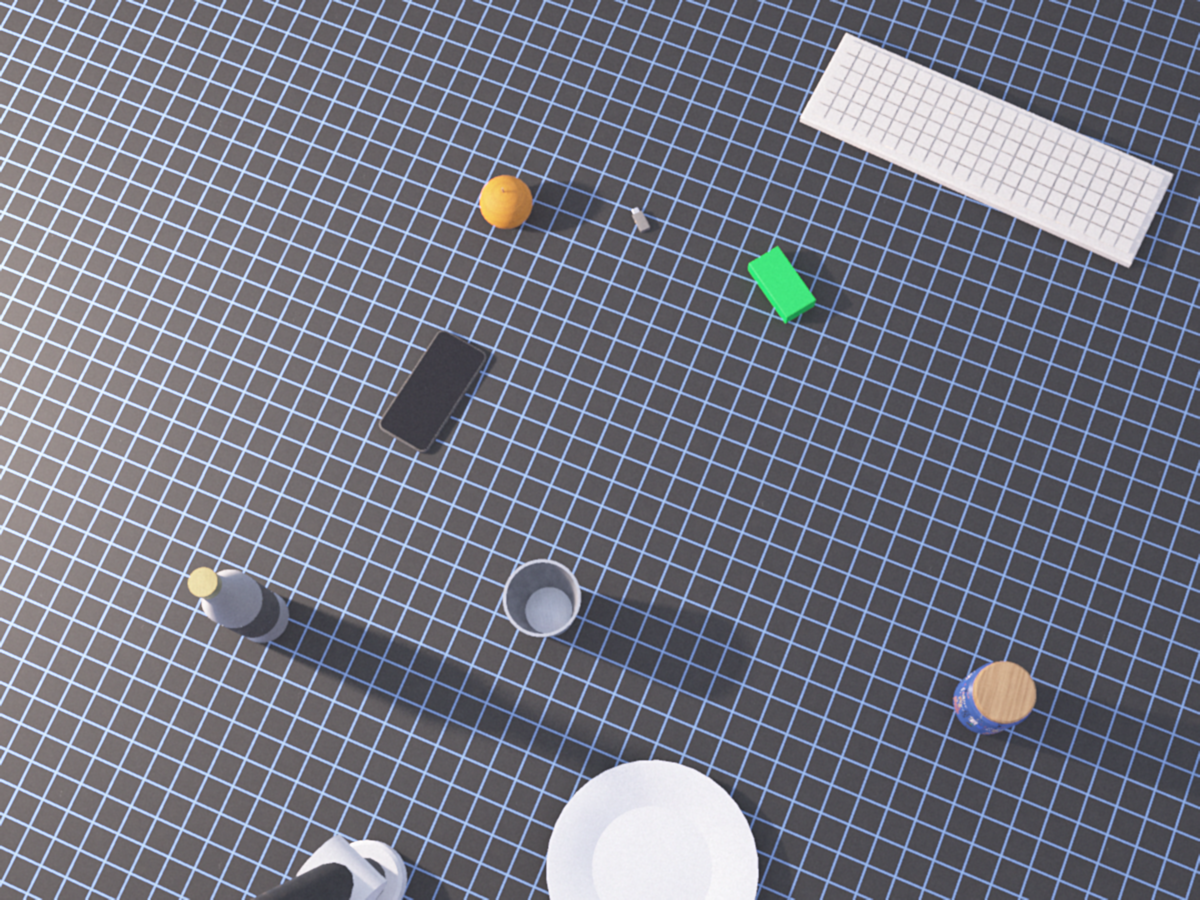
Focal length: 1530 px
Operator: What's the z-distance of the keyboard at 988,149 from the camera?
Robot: 1.87 meters
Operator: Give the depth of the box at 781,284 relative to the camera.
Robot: 1.83 meters
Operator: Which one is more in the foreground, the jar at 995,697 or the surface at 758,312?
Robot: the jar at 995,697
